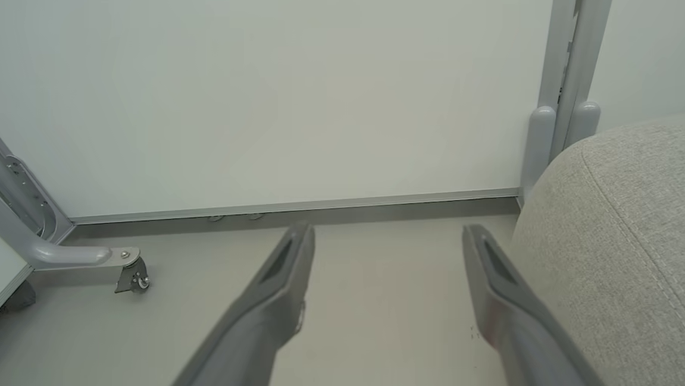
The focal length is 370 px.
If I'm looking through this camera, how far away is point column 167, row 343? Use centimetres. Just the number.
62.1
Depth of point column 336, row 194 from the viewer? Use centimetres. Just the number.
70.9
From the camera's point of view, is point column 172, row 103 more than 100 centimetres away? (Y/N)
N.
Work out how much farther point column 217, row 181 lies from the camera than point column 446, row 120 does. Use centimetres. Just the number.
12.7
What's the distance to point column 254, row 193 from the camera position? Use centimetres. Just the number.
72.8
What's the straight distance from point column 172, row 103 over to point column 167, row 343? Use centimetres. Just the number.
39.0
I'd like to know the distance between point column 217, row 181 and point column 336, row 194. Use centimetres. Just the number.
22.3
